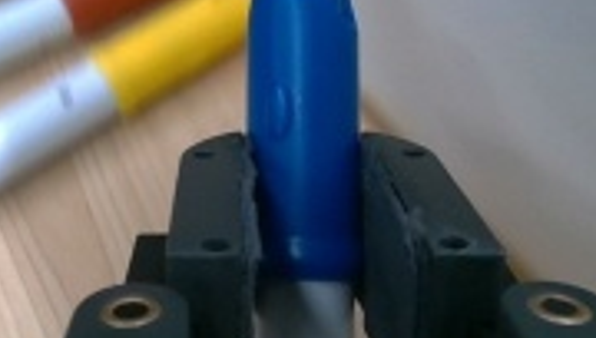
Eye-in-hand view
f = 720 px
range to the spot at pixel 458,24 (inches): 5.0
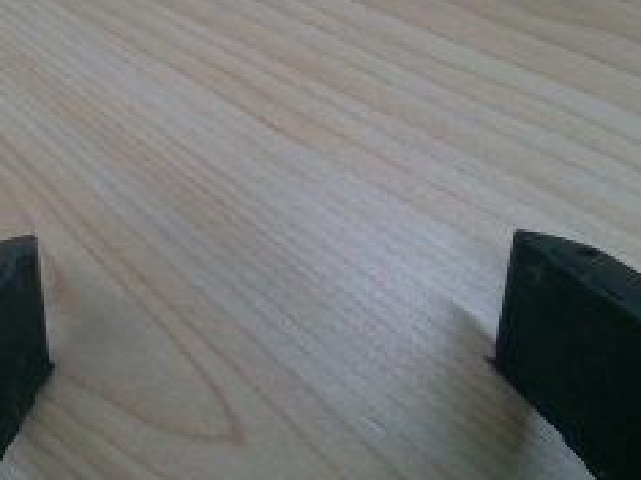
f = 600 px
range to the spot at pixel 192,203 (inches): 4.5
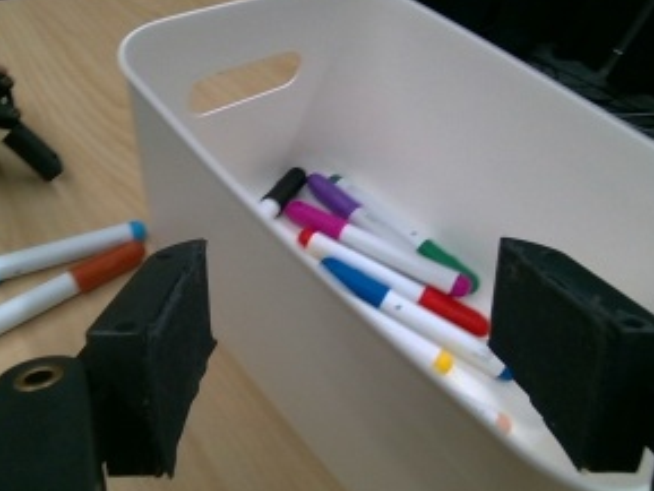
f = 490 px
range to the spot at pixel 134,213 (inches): 13.4
